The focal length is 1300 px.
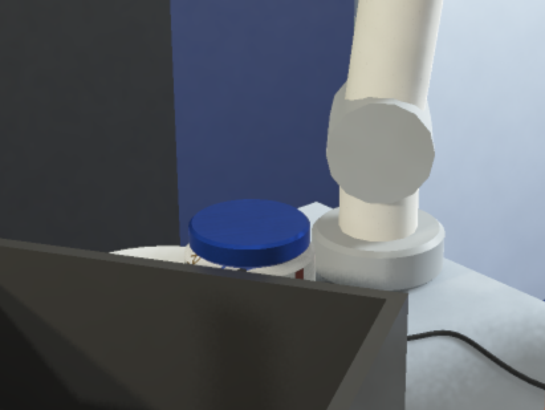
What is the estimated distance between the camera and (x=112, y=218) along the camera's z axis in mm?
1307

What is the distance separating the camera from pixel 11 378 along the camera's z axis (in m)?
0.823

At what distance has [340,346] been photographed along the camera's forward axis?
738 millimetres

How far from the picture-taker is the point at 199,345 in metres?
0.768

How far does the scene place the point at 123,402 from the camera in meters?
0.802

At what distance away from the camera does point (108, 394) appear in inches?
31.63

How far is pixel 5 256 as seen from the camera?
0.789 m

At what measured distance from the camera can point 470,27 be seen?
2.122 metres

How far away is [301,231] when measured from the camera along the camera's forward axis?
2.536 feet
